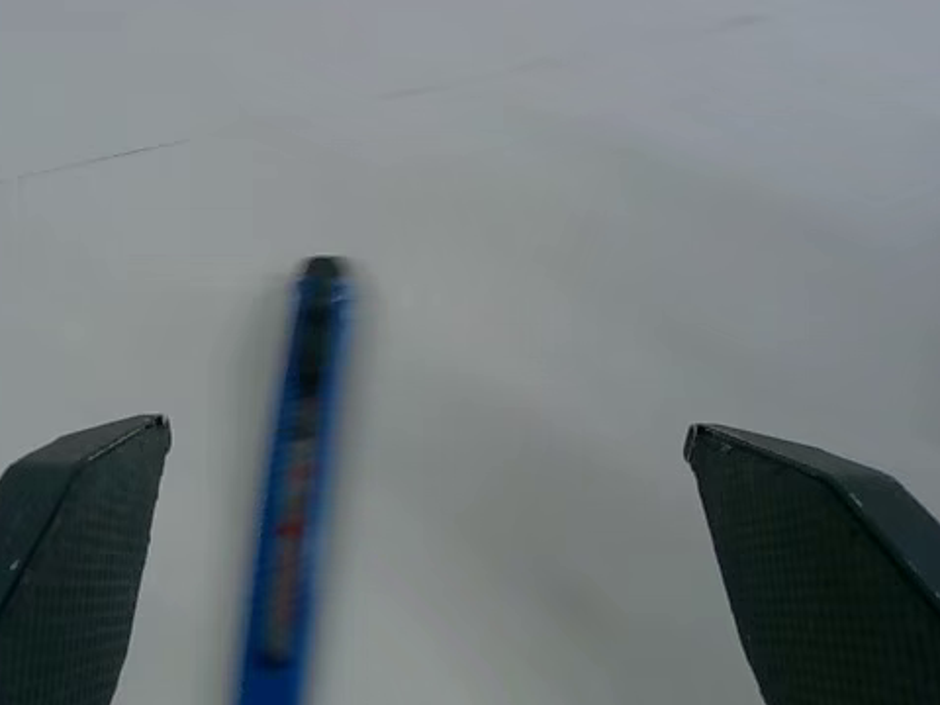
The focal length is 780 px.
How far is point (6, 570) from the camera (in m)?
0.06
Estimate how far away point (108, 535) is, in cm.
8.2
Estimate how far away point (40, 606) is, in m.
0.07
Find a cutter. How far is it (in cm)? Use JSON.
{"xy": [290, 496], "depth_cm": 18.6}
